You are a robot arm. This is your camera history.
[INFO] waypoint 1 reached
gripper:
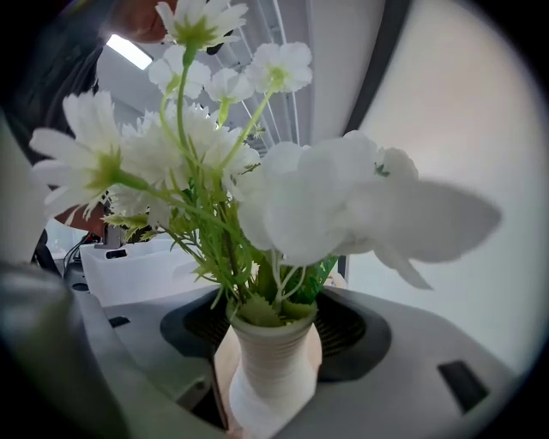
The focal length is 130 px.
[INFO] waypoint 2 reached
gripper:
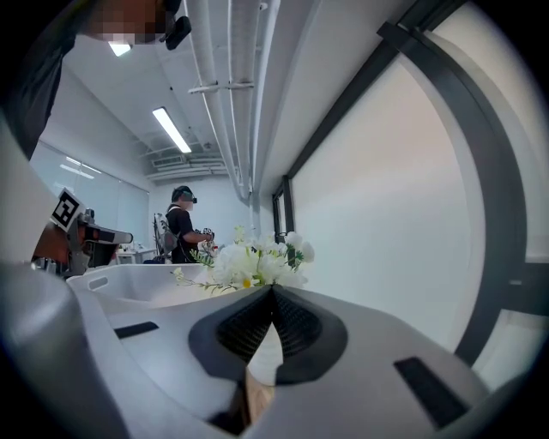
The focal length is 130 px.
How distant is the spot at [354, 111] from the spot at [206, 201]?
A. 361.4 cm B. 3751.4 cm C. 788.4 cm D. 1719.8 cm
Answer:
A
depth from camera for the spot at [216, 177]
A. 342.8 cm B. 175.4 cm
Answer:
A
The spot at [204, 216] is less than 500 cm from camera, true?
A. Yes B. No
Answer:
A
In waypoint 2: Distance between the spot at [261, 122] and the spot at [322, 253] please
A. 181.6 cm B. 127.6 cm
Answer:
B
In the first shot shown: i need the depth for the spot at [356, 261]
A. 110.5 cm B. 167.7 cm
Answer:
A
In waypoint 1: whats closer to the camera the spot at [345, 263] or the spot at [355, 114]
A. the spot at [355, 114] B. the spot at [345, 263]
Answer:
A
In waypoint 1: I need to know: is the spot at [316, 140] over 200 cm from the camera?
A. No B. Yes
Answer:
A
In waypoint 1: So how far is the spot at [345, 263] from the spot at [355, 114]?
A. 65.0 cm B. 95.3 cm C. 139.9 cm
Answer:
C
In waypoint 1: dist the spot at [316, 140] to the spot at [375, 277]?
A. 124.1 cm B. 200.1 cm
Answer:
A
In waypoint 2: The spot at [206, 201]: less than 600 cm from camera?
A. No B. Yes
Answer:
B
